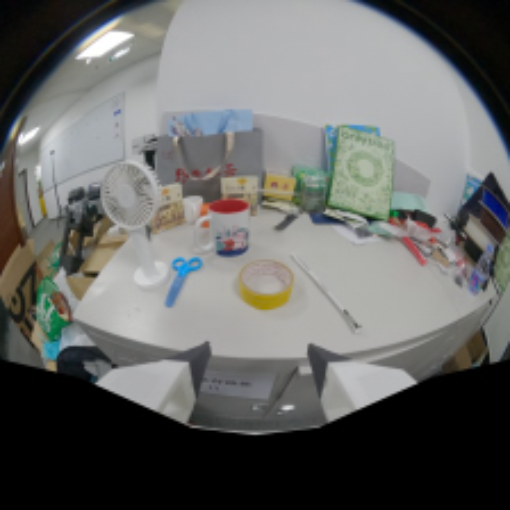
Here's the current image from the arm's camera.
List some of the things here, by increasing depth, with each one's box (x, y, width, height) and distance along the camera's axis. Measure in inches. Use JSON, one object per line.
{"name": "white fan", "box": [100, 162, 68, 127], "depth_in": 9.2}
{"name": "thin silver rod", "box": [291, 253, 71, 79], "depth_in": 10.2}
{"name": "yellow tape roll", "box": [239, 260, 55, 50], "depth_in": 13.3}
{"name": "white cup", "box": [194, 198, 56, 59], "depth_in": 13.9}
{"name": "blue scissors", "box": [166, 257, 37, 50], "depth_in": 14.0}
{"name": "white cup", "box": [182, 196, 21, 27], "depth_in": 19.2}
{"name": "gray tote bag", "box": [155, 128, 109, 75], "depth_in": 19.5}
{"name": "green book", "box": [328, 125, 66, 96], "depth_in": 20.5}
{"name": "green glass jar", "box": [301, 175, 27, 37], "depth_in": 21.5}
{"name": "yellow box", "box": [264, 173, 32, 27], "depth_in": 22.9}

